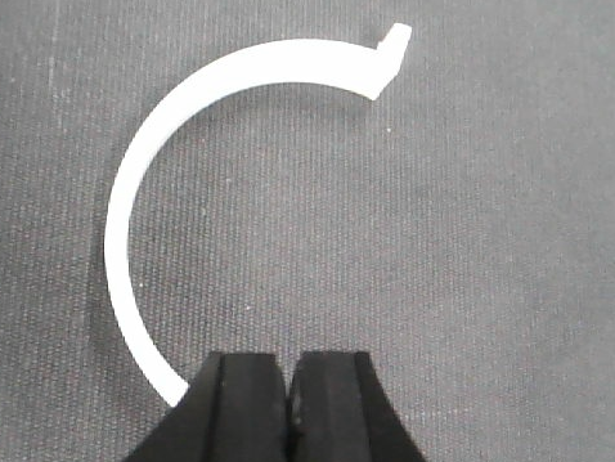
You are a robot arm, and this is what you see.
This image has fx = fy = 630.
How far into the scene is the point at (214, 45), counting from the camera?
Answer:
approx. 26.7 cm
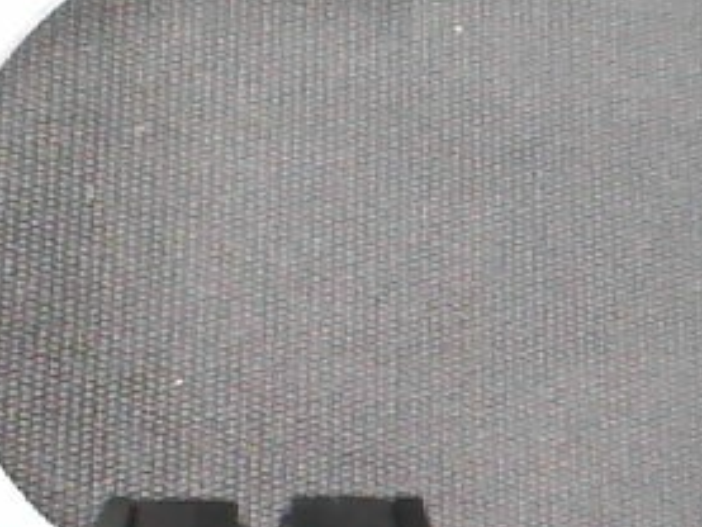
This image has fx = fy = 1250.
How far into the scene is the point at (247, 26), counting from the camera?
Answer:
approx. 26.8 cm
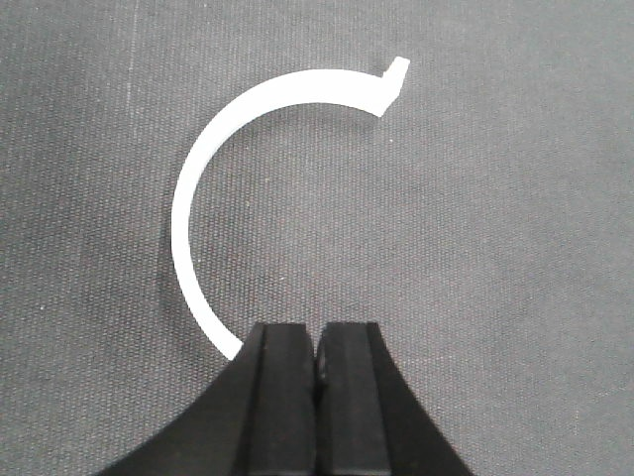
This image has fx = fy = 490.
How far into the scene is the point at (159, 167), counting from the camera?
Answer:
approx. 24.9 cm
